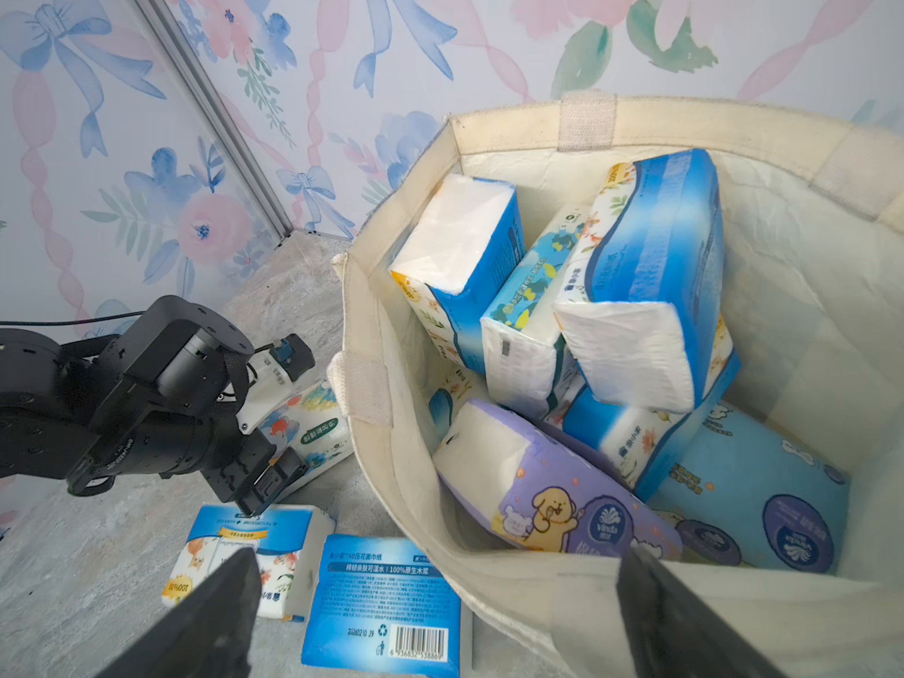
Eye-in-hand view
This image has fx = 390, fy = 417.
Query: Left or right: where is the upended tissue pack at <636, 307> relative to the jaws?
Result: right
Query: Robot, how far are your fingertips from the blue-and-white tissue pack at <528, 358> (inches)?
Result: 7.3
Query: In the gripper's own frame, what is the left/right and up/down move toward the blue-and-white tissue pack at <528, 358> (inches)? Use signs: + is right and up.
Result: [2.1, -1.5]
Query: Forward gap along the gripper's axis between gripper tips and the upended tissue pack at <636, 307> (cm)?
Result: 12.5
